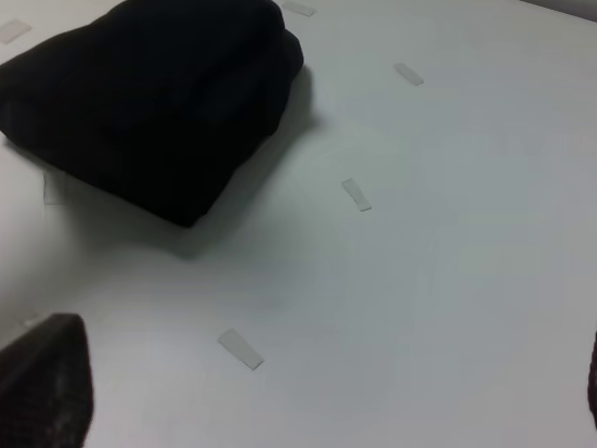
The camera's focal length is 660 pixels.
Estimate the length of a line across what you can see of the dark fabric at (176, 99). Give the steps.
True span ≈ 19.5 cm
Endpoints: (57, 166), (292, 36)
Apparent span = √((292 - 57)² + (166 - 36)²) = 269 px
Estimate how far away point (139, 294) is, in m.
0.405
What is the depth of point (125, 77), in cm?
41.4
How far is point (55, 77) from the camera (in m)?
0.419
